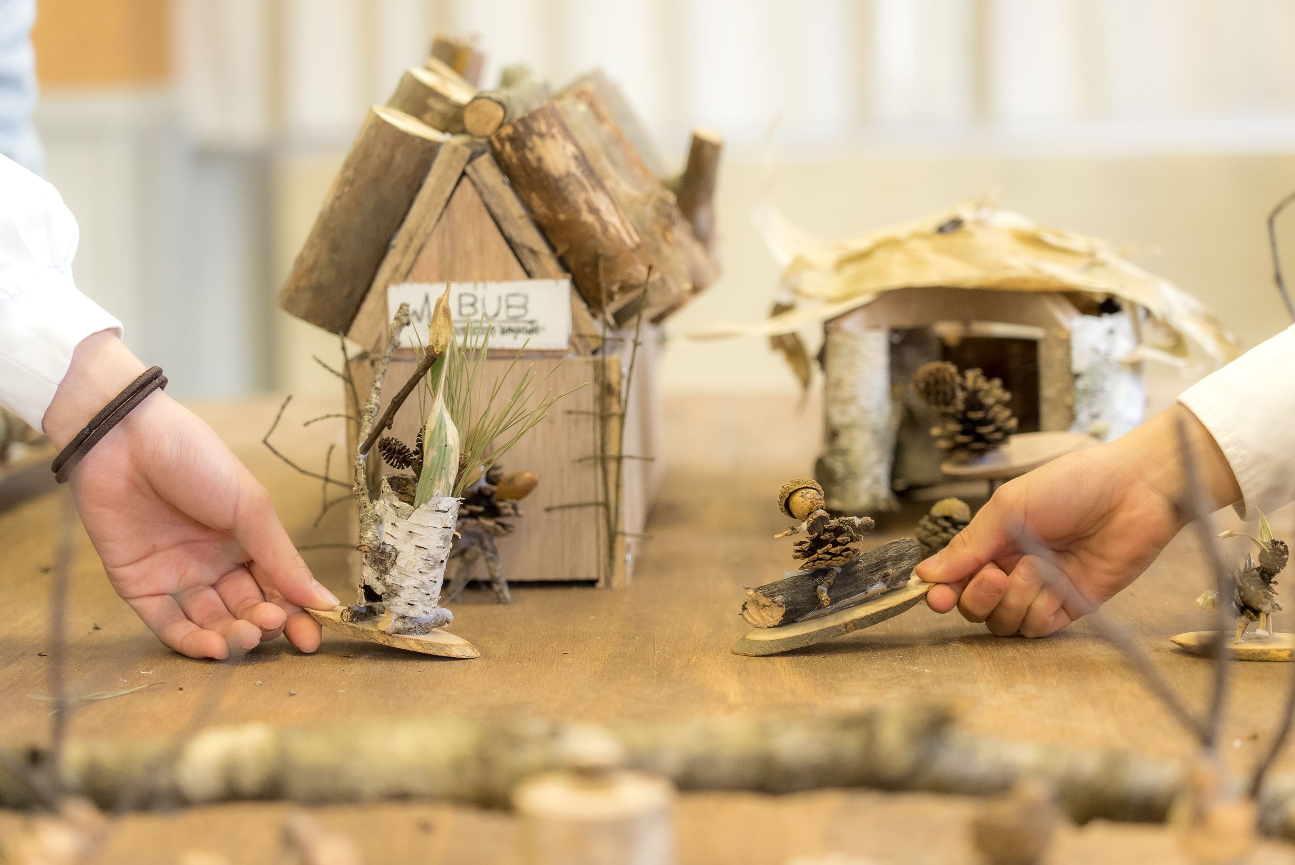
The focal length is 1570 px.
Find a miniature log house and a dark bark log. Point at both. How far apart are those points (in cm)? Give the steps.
Miniature log house: at (513, 237), depth ≈ 75.6 cm
Dark bark log: at (573, 209), depth ≈ 73.8 cm
Offset in the image plane ≈ 3.2 cm
Depth offset = 75.6 − 73.8 = 1.8 cm
Straight-line distance = √(offset in the image plane² + depth offset²) = √(3.2² + 1.8²) = 3.7 cm
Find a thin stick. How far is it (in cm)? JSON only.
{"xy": [1221, 584], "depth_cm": 49.5}
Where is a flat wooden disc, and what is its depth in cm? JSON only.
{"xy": [832, 623], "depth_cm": 65.4}
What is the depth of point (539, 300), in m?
0.755
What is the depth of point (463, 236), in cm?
75.8
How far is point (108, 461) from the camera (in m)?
0.672
